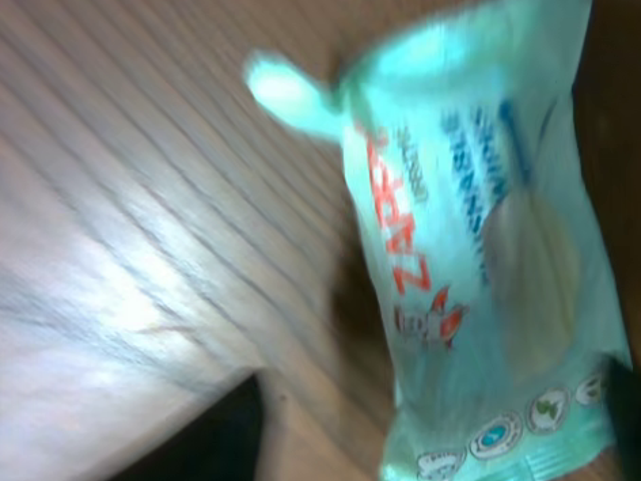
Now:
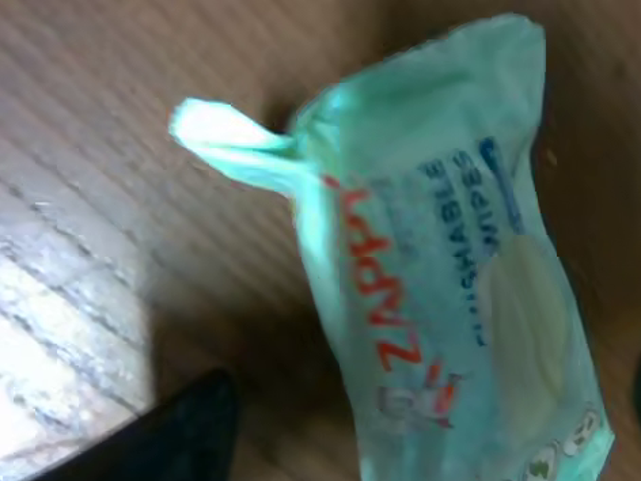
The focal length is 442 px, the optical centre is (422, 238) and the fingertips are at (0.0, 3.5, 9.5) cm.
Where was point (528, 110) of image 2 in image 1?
[562, 74]
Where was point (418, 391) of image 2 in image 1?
[426, 315]
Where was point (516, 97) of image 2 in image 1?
[549, 60]
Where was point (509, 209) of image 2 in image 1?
[521, 164]
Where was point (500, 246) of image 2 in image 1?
[508, 197]
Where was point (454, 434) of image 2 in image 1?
[457, 357]
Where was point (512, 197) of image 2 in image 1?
[528, 153]
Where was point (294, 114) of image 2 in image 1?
[343, 73]
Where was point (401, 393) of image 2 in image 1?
[411, 314]
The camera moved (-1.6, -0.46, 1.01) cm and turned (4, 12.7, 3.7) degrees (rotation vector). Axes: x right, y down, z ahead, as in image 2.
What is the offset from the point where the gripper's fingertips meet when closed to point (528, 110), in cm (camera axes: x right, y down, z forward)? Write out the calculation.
Same point in image 1: (562, 74)
Lens distortion: small
Without the rotation = (562, 74) rotated by (-4, -12.7, -3.7) degrees = (449, 109)
Shift in x = 449 - 528 = -79 px
Pixels from centre = 449 - 422 = 27 px
Depth = (focal length * move right - pixels from centre * move ahead) / shift = (442 * (-1.6) - 27 * 1.01) / (-79) = (-707.2 - 27.27) / (-79) = -734.47 / (-79) = 9.3 cm
Right of the camera = (x - centre x) * depth / focal length = (528 - 422) * 9.3 / 442 = 2.2 cm
Down from the camera = (y - centre y) * depth / focal length = (110 - 238) * 9.3 / 442 = -2.7 cm
Offset = (right, down, depth) - fingertips = (2.2, -2.7, 9.3) - (0.0, 3.5, 9.5) = (2.2, -6.2, -0.2) cm
If I closed now, would that point be between the fingertips? no
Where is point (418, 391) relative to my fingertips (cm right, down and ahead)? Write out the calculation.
Same point in image 1: (426, 315)
Lens distortion: small
Without the rotation = (426, 315) rotated by (-4, -12.7, -3.7) degrees = (332, 352)
Shift in x = 332 - 418 = -86 px
Pixels from centre = 332 - 422 = -90 px
Depth = (focal length * move right - pixels from centre * move ahead) / shift = (442 * (-1.6) - (-90) * 1.01) / (-86) = (-707.2 - (-90.9)) / (-86) = -616.3 / (-86) = 7.2 cm
Right of the camera = (x - centre x) * depth / focal length = (418 - 422) * 7.2 / 442 = -0.1 cm
Down from the camera = (y - centre y) * depth / focal length = (391 - 238) * 7.2 / 442 = 2.5 cm
Offset = (right, down, depth) - fingertips = (-0.1, 2.5, 7.2) - (0.0, 3.5, 9.5) = (-0.1, -1.0, -2.3) cm
If I closed now, would that point be between the fingertips? no
